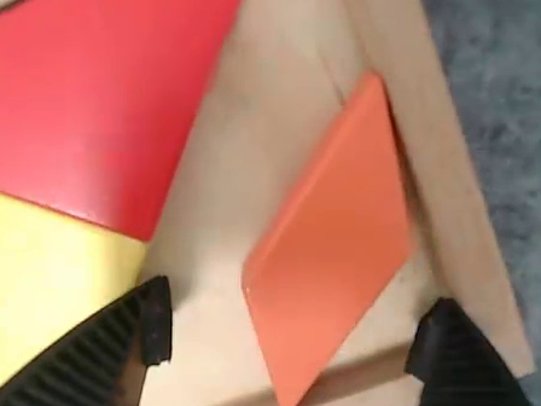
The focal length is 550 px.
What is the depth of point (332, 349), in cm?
11.9
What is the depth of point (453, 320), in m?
0.107
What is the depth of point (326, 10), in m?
0.100
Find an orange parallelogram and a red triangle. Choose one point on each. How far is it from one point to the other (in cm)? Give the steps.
Orange parallelogram: at (335, 241), depth ~ 10.9 cm
Red triangle: at (56, 102), depth ~ 10.9 cm
Offset across the image ~ 6.2 cm
Depth offset = 10.9 - 10.9 = 0.0 cm
Distance = sqrt(offset across the image**2 + depth offset**2) = sqrt(6.2**2 + 0.0**2) = 6.2 cm
